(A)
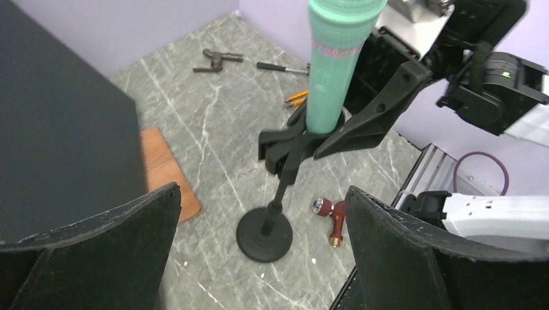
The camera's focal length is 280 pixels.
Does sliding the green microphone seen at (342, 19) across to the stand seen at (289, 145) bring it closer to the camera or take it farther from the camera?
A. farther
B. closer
A. farther
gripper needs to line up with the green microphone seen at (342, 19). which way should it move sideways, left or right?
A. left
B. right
B. right
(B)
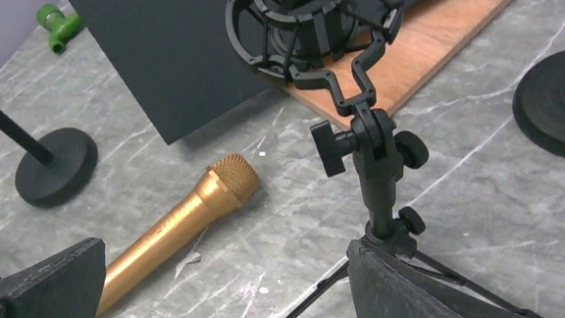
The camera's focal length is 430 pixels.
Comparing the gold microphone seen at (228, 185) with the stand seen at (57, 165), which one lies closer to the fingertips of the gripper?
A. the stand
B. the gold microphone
B. the gold microphone
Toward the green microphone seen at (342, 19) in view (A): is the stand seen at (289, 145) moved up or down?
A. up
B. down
A. up
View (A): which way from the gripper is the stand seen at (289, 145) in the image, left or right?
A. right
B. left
A. right
